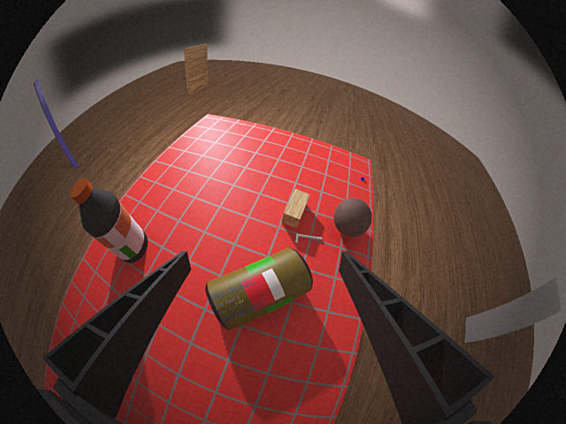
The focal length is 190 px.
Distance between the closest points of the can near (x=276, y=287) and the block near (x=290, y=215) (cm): 6
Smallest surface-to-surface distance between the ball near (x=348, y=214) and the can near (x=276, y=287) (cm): 9
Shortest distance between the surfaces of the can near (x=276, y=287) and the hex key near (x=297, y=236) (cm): 4
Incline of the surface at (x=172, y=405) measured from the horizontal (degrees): 0
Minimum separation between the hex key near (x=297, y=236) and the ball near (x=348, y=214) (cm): 3
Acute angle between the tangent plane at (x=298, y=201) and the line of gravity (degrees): 90
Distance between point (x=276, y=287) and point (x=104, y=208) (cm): 23
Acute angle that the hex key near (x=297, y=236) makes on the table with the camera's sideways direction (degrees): 6
